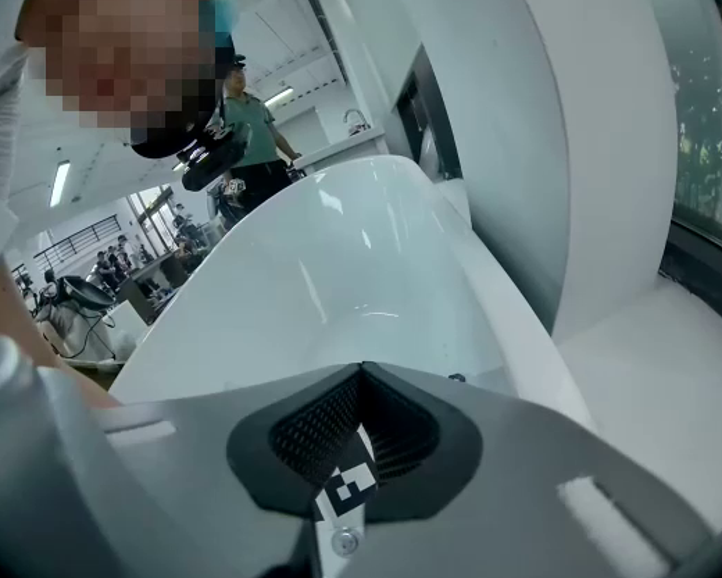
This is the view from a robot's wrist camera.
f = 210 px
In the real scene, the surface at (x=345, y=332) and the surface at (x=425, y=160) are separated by 1176 mm, point to point.
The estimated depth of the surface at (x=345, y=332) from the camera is 751 mm.
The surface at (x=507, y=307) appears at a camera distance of 132 mm.
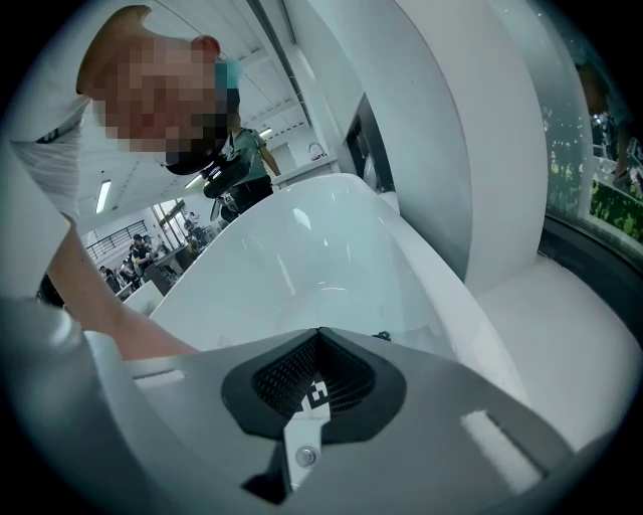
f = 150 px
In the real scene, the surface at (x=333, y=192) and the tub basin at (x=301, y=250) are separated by 334 mm, point to point.
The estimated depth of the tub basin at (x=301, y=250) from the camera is 793 mm.
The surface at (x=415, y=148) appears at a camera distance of 169 mm.
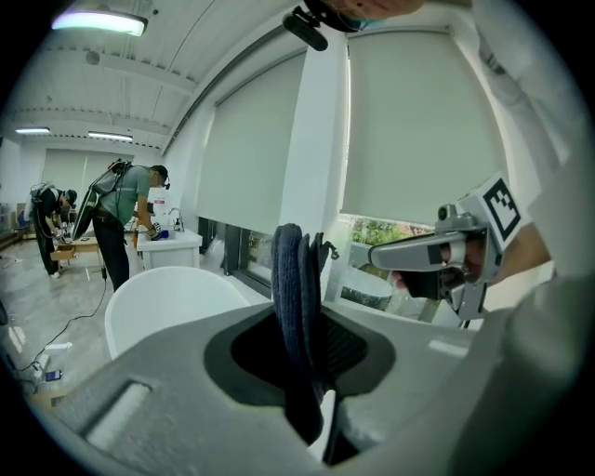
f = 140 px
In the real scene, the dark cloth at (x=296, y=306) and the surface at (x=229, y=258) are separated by 1339 mm, point to point.
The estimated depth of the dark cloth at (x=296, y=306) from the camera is 81 mm.
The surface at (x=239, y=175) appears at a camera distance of 1018 mm.
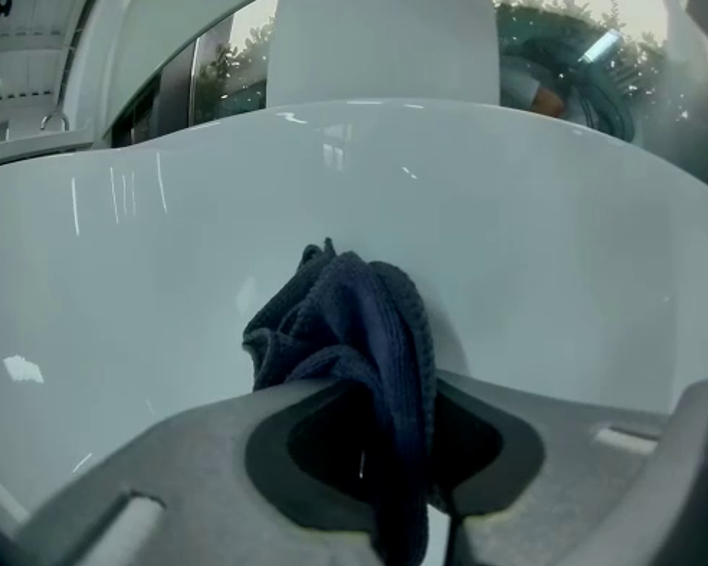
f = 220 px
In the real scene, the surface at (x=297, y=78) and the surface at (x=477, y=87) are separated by 152 mm, point to point.
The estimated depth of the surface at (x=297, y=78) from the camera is 147 mm.
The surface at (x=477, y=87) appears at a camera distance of 100 mm.
